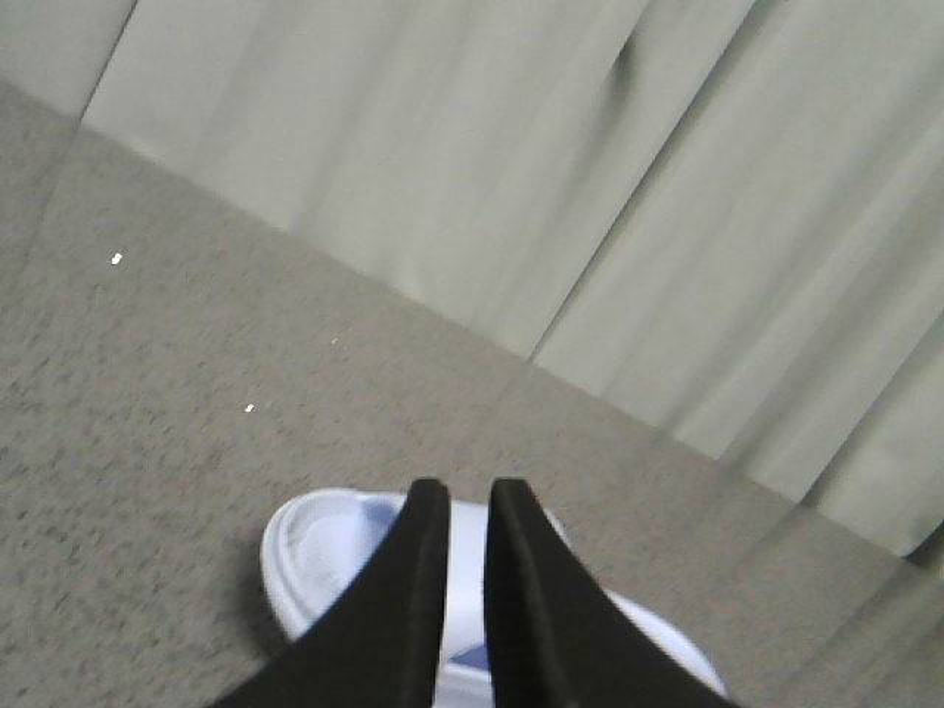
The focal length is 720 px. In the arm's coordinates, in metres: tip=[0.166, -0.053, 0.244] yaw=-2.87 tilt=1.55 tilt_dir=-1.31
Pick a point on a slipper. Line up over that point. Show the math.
Slipper: at (319, 539)
Going straight down, the gripper lands: below the picture
Offset right in the picture ≈ 0.009 m
Offset up in the picture ≈ 0.146 m
Picture right, in the arm's axes = (cos(yaw), sin(yaw)) = (cos(-2.87), sin(-2.87)) = (-0.963, -0.268)
Picture up, in the arm's axes = (-sin(yaw), cos(yaw)) = (0.268, -0.963)
Move = offset right × picture right + offset up × picture up = 0.009 × (-0.963, -0.268) + 0.146 × (0.268, -0.963) = (0.030, -0.143) m
Target = tip + move = (0.166, -0.053) + (0.030, -0.143) = (0.196, -0.196) m
Length of the move = √(0.030² + (-0.143)²) = 0.146 m
Lined up before moving (within 0.02 m)? 0.146 ≥ 0.02, so no
